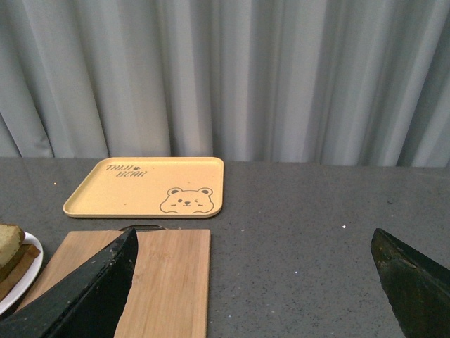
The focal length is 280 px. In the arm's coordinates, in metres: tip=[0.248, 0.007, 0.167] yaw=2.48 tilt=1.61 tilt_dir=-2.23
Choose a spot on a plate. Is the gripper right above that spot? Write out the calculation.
Plate: pixel (29, 277)
Where the gripper would land: below the picture
Offset right in the picture ≈ -0.291 m
Offset up in the picture ≈ 0.194 m
Picture right, in the arm's axes = (cos(yaw), sin(yaw)) = (cos(2.48), sin(2.48)) = (-0.789, 0.614)
Picture up, in the arm's axes = (-sin(yaw), cos(yaw)) = (-0.614, -0.789)
Move = offset right * picture right + offset up * picture up = -0.291 * (-0.789, 0.614) + 0.194 * (-0.614, -0.789) = (0.110, -0.332) m
Goal = tip + move = (0.248, 0.007) + (0.110, -0.332) = (0.358, -0.325) m
Distance to move = sqrt(0.110^2 + (-0.332)^2) = 0.350 m
Lined up (within 0.02 m)? 0.350 >= 0.02, so no
